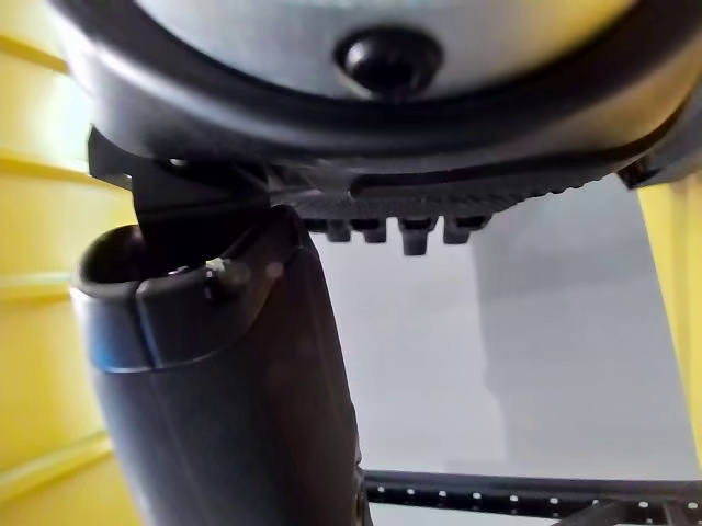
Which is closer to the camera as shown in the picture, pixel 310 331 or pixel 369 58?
pixel 369 58

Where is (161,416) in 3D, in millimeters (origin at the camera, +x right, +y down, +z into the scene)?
(-36, 27, 60)

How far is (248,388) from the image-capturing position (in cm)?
6.2

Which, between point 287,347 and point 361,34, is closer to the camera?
point 361,34

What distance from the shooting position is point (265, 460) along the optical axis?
66 millimetres

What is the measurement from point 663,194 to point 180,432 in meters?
0.151

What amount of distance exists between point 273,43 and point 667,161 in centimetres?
9.2

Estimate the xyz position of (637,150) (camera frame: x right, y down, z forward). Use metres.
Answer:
(0.053, -0.022, 0.062)

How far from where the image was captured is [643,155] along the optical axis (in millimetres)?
67

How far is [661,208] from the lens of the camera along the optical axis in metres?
0.112

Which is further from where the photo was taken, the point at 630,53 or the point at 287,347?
the point at 287,347

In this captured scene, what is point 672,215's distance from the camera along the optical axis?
0.350ft

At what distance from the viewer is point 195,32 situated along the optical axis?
0.047 m

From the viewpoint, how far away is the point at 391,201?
77 millimetres

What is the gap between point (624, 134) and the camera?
0.057 metres

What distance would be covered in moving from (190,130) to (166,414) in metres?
0.051

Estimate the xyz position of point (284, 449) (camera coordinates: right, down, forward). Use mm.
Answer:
(-15, 37, 67)

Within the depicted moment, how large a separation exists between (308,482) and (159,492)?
29 mm

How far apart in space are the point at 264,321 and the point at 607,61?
0.069 m

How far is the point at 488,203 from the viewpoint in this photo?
0.249 ft

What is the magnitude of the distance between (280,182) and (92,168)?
0.124ft
